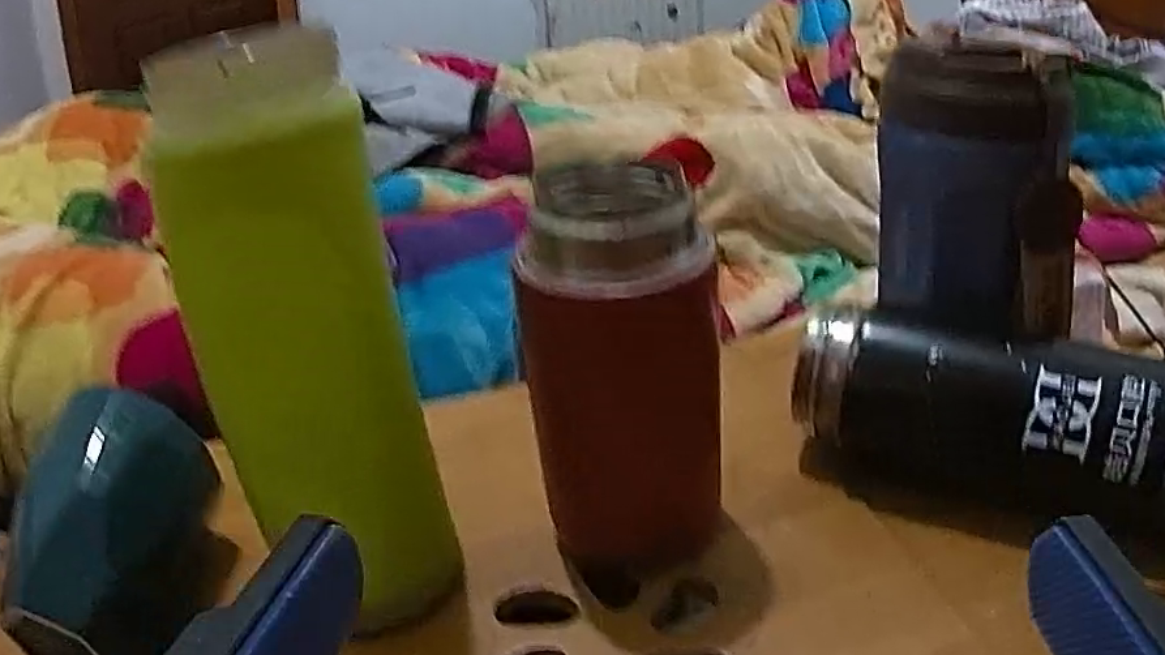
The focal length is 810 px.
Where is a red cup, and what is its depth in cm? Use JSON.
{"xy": [625, 380], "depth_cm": 22.1}
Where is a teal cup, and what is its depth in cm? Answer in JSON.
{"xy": [103, 510], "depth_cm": 19.4}
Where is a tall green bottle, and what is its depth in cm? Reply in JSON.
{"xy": [305, 341], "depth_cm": 18.6}
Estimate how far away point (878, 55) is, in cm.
92.9
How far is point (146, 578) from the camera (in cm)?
20.3
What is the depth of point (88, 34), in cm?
200.2
